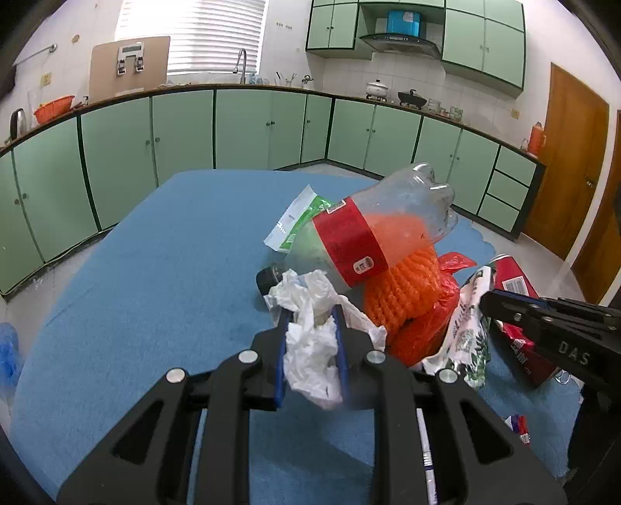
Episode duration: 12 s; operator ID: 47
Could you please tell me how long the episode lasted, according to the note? 12 seconds
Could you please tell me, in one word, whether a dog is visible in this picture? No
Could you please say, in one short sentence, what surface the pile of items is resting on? The items are on a blue, cloth-like surface in a kitchen.
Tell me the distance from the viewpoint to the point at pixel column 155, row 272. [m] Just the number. 0.203
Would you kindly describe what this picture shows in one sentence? A black gripper holds crumpled white material in front of a pile of litter, including a clear plastic bottle with a red label and an orange textured item, with green cabinets in the background.
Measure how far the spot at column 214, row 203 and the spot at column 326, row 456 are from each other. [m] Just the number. 0.338
